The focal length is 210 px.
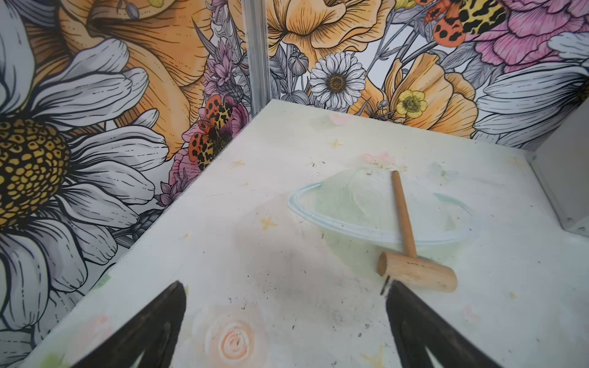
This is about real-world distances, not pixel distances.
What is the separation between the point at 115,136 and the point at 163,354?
274mm

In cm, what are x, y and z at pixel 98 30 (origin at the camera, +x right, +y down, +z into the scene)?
(-20.4, -14.8, 22.2)

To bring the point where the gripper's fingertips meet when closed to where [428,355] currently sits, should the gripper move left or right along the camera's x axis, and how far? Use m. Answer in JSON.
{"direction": "right", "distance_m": 0.055}

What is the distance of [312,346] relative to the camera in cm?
20.3

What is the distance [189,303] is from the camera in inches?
9.02

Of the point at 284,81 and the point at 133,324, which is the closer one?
the point at 133,324

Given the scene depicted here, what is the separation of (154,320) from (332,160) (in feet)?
1.145

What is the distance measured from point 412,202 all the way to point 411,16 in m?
0.307

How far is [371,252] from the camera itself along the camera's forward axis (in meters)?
0.266

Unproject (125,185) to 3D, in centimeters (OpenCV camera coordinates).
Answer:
(-22.7, 1.0, 29.0)

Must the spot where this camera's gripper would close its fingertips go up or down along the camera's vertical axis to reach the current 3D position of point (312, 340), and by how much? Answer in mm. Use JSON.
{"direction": "down", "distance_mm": 102}

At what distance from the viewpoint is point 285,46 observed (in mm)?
481

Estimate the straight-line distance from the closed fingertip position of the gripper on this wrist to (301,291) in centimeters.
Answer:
16.0

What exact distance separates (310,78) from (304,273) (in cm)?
42.3

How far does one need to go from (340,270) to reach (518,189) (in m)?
0.336

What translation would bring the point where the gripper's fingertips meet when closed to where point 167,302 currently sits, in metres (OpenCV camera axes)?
(-0.047, -0.004, -0.011)

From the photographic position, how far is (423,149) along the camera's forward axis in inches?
16.06

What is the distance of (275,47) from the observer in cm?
49.3

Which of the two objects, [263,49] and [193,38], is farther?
[263,49]

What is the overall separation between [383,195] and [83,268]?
42.7 centimetres

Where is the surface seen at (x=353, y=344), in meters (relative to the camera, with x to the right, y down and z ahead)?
(0.065, 0.154, 0.204)

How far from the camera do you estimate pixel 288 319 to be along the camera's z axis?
21.9cm

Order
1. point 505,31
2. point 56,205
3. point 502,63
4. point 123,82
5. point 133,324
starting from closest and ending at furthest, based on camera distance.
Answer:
point 133,324 → point 56,205 → point 123,82 → point 505,31 → point 502,63

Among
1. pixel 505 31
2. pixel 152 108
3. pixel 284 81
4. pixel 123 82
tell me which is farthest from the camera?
pixel 284 81

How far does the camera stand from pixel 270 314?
222 mm

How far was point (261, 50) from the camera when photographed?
487mm

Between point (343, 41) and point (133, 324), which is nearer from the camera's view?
point (133, 324)
